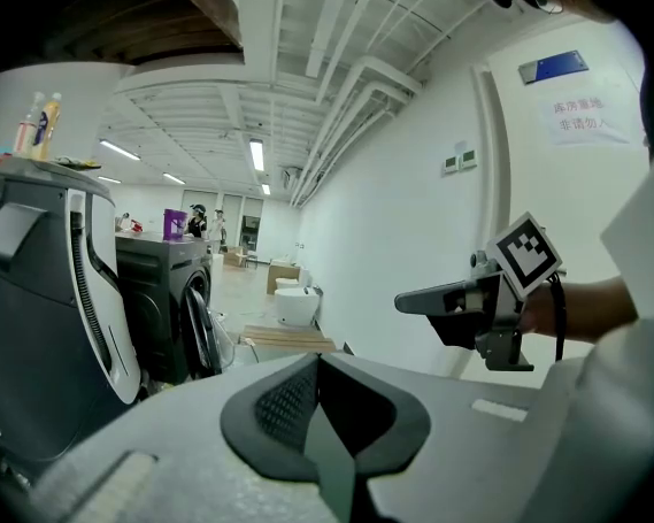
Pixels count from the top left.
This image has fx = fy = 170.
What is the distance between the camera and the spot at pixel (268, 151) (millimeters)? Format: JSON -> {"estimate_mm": 2828}
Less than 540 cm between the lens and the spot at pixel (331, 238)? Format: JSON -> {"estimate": true}
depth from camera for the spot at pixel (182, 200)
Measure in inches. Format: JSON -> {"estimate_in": 160.0}
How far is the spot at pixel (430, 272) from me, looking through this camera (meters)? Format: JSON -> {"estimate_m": 0.867}
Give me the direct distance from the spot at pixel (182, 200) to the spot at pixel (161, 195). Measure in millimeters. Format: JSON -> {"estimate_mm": 777}
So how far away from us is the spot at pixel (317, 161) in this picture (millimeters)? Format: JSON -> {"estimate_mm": 2595}
